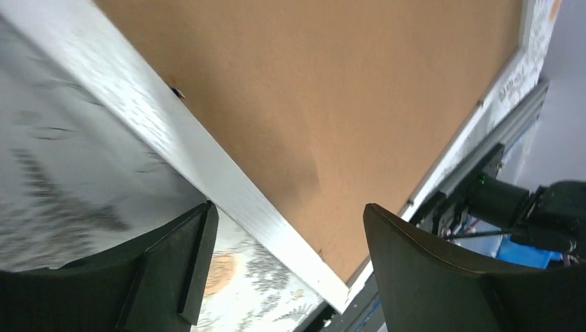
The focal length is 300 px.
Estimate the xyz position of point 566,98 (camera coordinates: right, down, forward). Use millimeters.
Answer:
(509, -132, 550)

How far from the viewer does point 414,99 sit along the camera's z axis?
24.9cm

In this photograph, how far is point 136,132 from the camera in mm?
112

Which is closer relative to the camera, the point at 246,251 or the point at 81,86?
the point at 81,86

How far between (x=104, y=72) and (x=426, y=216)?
0.351 metres

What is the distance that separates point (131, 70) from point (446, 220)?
397 mm

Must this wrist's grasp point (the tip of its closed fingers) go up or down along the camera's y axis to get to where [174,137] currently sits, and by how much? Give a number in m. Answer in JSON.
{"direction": "up", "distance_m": 0.032}

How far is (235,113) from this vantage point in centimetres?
14.1

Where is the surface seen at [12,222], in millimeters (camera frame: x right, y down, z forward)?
(-97, 18, 101)

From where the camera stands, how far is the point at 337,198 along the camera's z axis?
0.731ft

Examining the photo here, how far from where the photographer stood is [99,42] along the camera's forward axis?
0.313 ft

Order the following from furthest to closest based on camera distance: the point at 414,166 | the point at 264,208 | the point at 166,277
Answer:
the point at 414,166 → the point at 264,208 → the point at 166,277

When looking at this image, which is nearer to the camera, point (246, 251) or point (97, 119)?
point (97, 119)

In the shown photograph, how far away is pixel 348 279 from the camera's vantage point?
11.11 inches

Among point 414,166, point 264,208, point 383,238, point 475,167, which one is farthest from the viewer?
point 475,167

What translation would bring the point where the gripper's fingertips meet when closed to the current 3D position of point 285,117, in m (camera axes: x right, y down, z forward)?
(-0.003, -0.047, 0.014)

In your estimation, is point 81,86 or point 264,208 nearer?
point 81,86

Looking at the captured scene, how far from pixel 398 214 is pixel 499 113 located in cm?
25.5

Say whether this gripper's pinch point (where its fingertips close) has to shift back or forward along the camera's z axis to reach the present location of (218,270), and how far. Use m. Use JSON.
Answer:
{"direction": "forward", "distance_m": 0.021}

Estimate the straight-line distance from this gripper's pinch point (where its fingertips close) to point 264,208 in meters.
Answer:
0.027

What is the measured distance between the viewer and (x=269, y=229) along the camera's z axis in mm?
180

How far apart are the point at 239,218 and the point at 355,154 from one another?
103 millimetres

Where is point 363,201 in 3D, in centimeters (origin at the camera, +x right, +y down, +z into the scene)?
(5.9, 2.7, 25.1)

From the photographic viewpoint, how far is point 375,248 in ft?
0.421

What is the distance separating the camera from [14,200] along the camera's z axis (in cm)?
9.9

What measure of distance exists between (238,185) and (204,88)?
5.1 cm
